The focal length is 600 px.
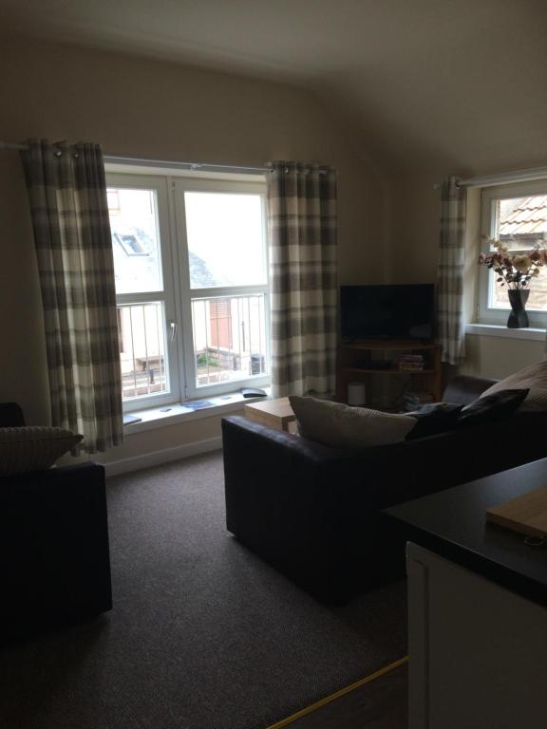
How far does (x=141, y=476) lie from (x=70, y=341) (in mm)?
1042

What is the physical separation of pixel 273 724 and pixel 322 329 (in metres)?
3.29

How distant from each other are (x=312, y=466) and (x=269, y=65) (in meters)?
3.04

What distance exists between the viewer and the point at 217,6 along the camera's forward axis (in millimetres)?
3180

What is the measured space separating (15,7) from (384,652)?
343 centimetres

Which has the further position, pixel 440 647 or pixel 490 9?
pixel 490 9

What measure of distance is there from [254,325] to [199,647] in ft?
10.4

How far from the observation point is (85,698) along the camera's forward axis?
1.98m

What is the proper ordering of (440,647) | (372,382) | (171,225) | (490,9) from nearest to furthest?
1. (440,647)
2. (490,9)
3. (171,225)
4. (372,382)

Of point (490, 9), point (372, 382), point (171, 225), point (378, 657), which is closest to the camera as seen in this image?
point (378, 657)

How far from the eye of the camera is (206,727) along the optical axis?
1845mm

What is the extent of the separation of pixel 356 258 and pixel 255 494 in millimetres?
2988

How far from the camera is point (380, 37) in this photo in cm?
367

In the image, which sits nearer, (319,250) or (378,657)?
(378,657)

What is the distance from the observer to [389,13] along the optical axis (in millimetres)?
3352

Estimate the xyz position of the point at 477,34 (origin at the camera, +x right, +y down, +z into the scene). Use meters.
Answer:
(1.20, -1.94, 3.54)

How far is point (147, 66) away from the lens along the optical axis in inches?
152

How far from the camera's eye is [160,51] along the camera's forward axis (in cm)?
377

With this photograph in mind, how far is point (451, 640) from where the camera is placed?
3.85ft

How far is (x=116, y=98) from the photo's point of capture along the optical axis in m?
3.75

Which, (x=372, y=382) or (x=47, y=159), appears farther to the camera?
(x=372, y=382)

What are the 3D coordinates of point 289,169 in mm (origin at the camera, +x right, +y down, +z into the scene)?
(117, -1456, 4496)

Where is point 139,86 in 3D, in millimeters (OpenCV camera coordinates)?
(-855, -1767, 3834)
